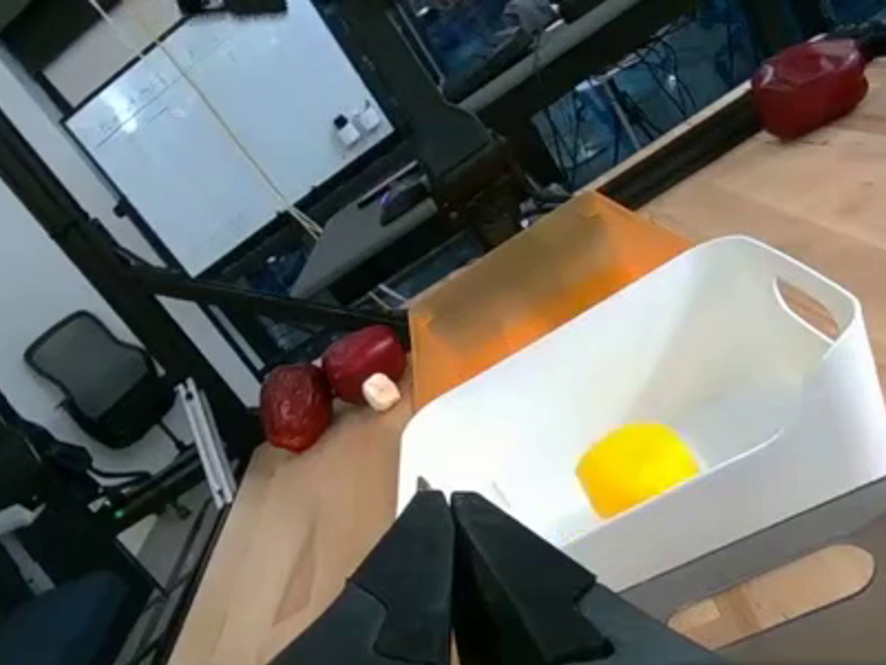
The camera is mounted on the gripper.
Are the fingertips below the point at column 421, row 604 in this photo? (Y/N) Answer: N
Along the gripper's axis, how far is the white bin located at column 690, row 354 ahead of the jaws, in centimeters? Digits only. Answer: 26.7
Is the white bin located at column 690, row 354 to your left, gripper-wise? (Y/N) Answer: N
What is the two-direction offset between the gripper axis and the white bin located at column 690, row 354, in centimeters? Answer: 14.4 to the right, 5.5 down
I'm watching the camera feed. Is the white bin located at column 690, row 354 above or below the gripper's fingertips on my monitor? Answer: above
